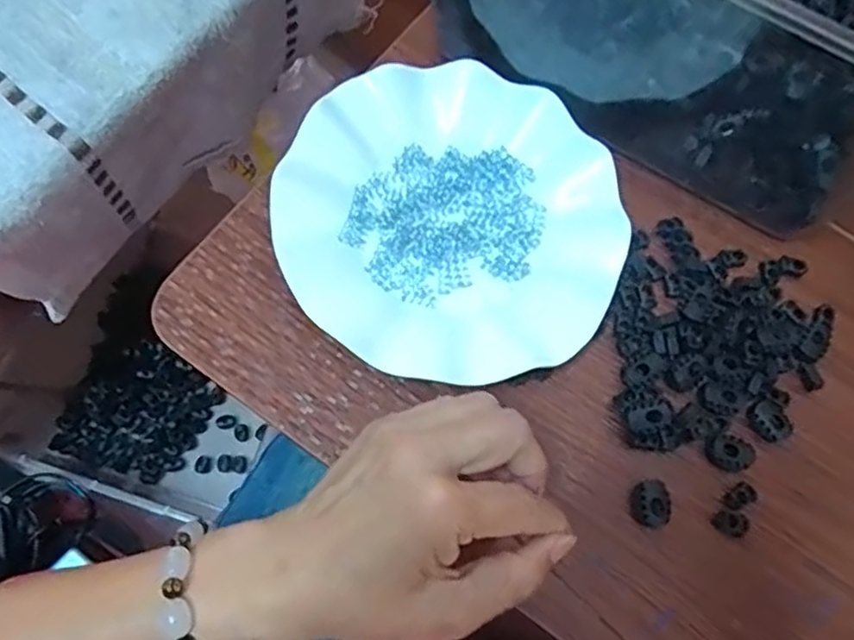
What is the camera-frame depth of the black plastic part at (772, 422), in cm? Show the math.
Edges: (754, 403), (786, 438)
Physical span across the line of sight ≈ 2.5 cm
Span in pixels = √((786 - 754)² + (438 - 403)²) = 47 px
Focal length ≈ 650 px
Distance from the camera = focal length · physical span / span in pixels = 650 · 2.5 / 47 = 34.6 cm
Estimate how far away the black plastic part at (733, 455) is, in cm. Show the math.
Edges: (705, 453), (755, 453)
Physical span across the line of sight ≈ 2.6 cm
Span in pixels = 755 - 705 = 50 px
Distance from the camera = focal length · physical span / span in pixels = 650 · 2.6 / 50 = 33.8 cm
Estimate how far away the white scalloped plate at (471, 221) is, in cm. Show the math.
Edges: (269, 225), (631, 225)
Physical span across the line of sight ≈ 19.8 cm
Span in pixels = 631 - 269 = 362 px
Distance from the camera = focal length · physical span / span in pixels = 650 · 19.8 / 362 = 35.6 cm
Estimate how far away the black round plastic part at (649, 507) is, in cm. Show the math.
Edges: (649, 479), (649, 528)
Physical span across the line of sight ≈ 2.4 cm
Span in pixels = 528 - 479 = 49 px
Distance from the camera = focal length · physical span / span in pixels = 650 · 2.4 / 49 = 31.8 cm
